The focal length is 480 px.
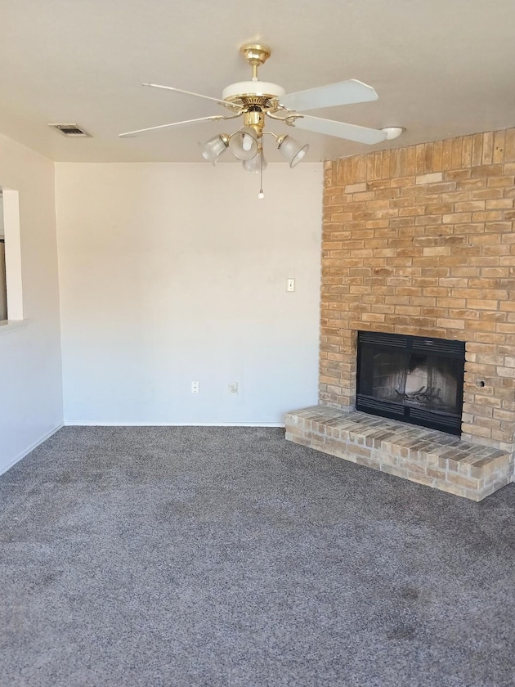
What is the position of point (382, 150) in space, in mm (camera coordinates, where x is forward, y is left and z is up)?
(3678, -953, 1462)

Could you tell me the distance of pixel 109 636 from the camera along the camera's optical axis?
1.83 metres

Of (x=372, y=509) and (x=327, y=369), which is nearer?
(x=372, y=509)

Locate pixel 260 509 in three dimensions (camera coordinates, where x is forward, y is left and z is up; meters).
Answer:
(2.83, -0.02, -0.97)

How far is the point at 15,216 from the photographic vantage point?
350 cm

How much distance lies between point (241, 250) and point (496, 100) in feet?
7.13

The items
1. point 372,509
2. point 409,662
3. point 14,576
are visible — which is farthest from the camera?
point 372,509

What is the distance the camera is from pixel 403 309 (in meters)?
3.68

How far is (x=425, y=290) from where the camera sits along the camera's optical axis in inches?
139

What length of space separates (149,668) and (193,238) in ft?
10.5

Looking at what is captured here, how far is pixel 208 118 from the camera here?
6.29 ft

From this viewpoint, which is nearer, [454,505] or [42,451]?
[454,505]

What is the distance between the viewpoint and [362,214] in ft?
12.6

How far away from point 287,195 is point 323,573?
2953 millimetres

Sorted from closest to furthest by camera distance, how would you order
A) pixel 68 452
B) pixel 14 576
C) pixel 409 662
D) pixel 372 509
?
pixel 409 662
pixel 14 576
pixel 372 509
pixel 68 452

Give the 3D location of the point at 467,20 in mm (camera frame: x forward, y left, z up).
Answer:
(1770, -767, 1182)

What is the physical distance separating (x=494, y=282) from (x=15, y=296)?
11.1 feet

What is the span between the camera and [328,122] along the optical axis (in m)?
1.95

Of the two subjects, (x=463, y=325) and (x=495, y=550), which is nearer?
(x=495, y=550)

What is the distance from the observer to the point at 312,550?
2.41 m

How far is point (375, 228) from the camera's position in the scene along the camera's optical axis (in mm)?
3781

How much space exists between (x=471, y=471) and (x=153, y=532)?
74.3 inches

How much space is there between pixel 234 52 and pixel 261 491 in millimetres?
2385
